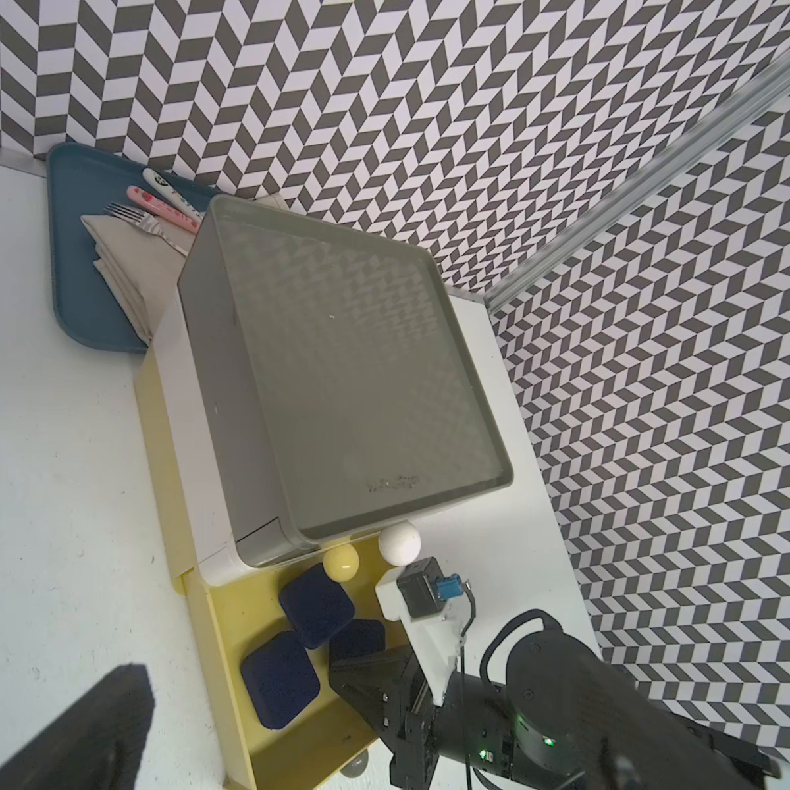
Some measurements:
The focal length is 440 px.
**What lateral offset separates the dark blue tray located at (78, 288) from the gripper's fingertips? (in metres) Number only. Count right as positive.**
-0.241

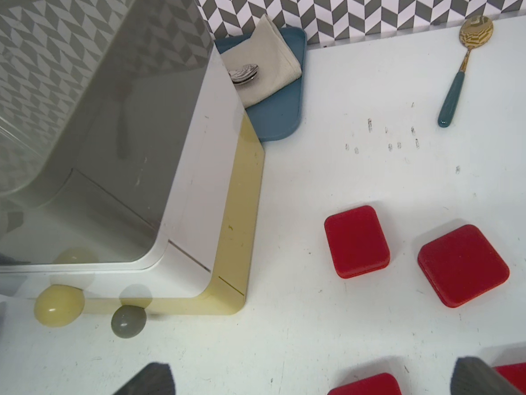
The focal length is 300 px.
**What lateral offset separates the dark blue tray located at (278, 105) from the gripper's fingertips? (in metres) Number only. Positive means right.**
-0.023

